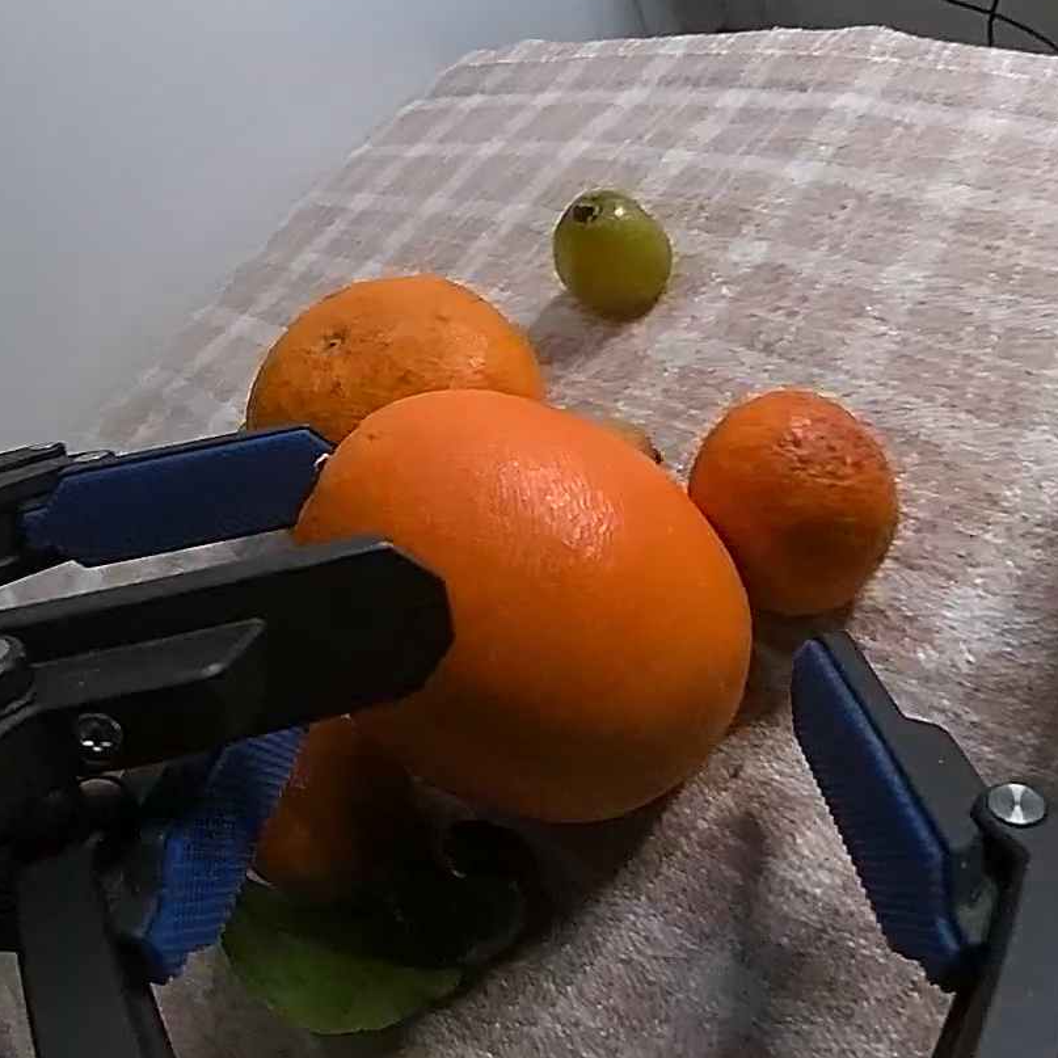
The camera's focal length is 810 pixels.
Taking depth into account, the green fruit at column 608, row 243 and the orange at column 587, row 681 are 141 millimetres apart.
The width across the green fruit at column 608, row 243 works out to 35 millimetres.
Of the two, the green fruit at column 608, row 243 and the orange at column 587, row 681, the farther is the green fruit.
